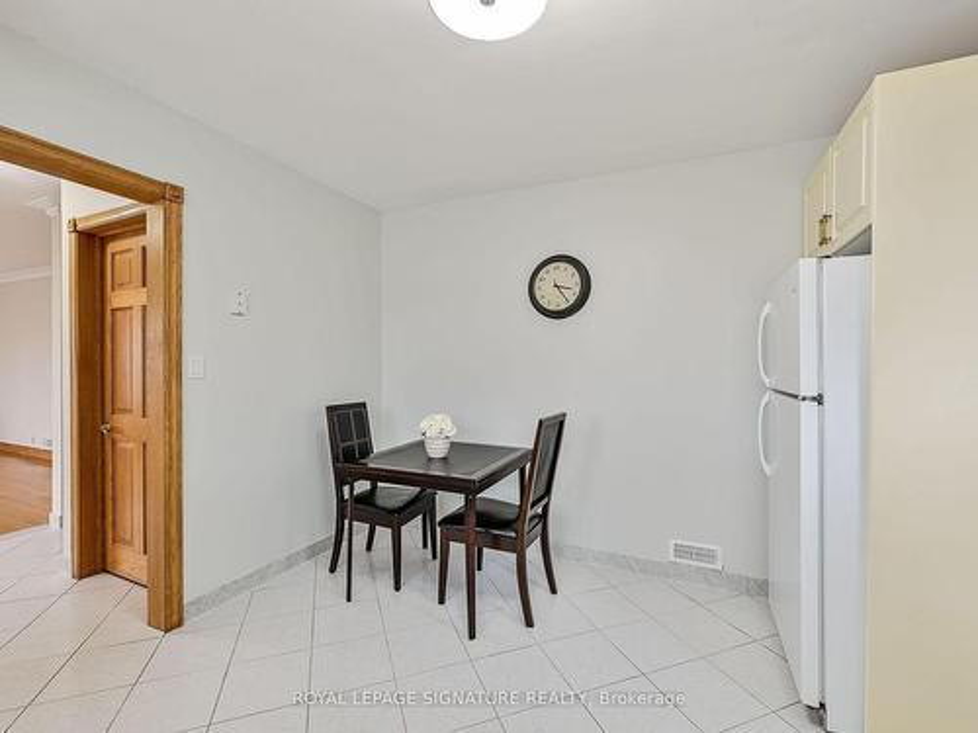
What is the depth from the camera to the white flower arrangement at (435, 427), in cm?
291.8
